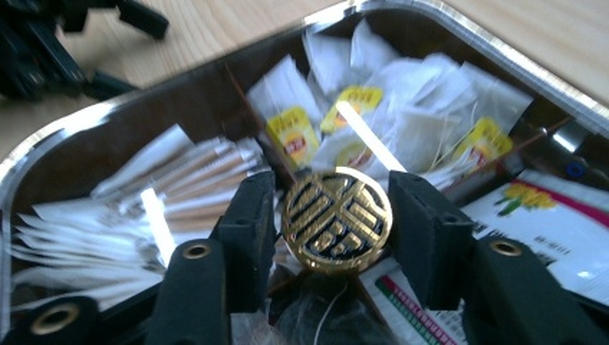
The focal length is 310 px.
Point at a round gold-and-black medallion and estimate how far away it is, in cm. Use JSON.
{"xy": [338, 219], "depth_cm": 8.9}
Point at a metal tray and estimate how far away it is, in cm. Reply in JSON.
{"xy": [63, 137], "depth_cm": 16.0}
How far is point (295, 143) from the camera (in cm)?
17.2
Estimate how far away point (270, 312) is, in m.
0.110
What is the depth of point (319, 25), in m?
0.187
